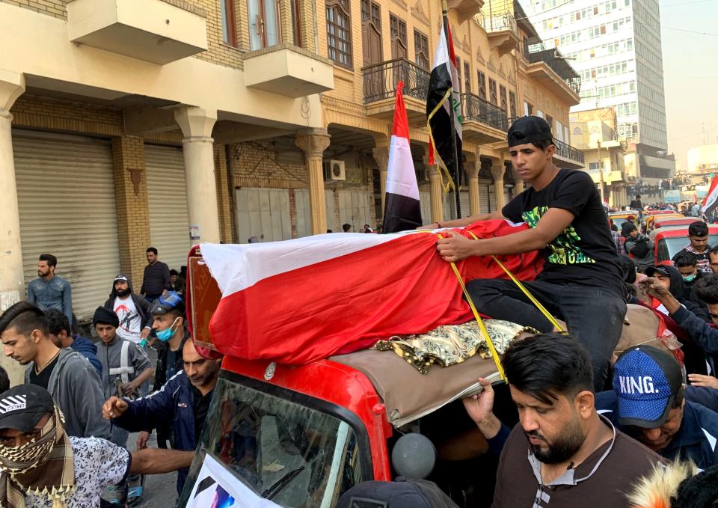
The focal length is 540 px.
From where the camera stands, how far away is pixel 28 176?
34.6ft

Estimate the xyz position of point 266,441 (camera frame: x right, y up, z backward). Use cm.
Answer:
(-39, -78, -228)

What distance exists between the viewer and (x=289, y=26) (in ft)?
42.3

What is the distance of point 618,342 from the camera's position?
281 cm

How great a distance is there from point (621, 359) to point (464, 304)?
2.67 feet

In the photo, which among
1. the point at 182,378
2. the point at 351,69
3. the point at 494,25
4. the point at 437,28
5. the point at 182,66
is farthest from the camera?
the point at 494,25

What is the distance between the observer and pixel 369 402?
1932 millimetres

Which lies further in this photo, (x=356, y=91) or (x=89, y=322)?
(x=356, y=91)

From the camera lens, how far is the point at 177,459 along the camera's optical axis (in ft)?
9.49

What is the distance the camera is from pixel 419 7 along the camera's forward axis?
63.1 feet

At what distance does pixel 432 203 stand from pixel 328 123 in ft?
19.5

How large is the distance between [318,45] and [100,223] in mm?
6860

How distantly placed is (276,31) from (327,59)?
5.01 ft

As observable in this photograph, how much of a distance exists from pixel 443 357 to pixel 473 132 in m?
18.8

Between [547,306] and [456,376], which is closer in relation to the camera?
[456,376]

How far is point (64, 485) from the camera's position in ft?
8.18

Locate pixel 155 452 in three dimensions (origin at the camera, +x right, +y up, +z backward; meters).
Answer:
(-1.10, -1.07, -2.94)

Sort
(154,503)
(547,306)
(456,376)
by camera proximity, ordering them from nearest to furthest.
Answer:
(456,376)
(547,306)
(154,503)

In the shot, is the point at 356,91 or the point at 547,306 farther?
the point at 356,91

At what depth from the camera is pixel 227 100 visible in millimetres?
11281

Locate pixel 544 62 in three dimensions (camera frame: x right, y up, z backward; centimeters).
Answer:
(1079, 1116, -3175)

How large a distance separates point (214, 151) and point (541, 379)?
45.0ft

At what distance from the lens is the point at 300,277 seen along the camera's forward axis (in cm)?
225
